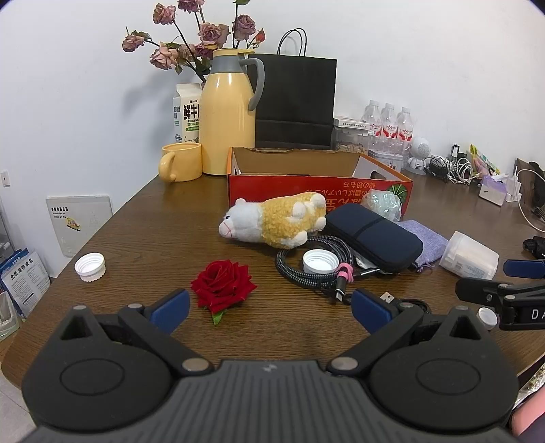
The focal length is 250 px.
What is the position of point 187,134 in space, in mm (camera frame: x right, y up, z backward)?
(-224, 249, -624)

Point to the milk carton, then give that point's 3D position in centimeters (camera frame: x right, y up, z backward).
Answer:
(187, 114), at (-21.9, 29.8, -59.9)

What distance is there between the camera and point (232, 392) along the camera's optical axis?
0.160 ft

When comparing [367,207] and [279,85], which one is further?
[279,85]

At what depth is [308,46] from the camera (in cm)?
66.4

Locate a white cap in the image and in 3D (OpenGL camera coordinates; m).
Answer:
(89, 266), at (-0.214, -0.047, -0.243)

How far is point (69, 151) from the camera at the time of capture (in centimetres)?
77.9

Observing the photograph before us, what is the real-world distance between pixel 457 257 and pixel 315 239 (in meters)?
0.20

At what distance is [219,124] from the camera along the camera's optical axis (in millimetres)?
541

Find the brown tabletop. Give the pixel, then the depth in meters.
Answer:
[143, 239], 0.335 meters

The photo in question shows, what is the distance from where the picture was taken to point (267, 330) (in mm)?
214

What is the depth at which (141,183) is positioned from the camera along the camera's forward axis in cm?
86.7

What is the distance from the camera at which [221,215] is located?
0.41 meters

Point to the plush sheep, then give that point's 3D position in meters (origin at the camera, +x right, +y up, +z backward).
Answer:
[274,225], at (0.004, 0.002, -0.281)

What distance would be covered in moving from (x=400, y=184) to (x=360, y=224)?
0.16m

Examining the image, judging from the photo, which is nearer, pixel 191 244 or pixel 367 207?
pixel 191 244

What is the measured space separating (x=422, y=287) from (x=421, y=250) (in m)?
0.04

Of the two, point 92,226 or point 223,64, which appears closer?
point 223,64

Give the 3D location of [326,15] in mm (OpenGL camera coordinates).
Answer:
(184, 696, -605)

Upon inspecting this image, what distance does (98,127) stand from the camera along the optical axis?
75.1 centimetres

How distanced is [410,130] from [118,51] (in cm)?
107.7

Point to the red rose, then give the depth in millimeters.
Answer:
(223, 285), 223 millimeters
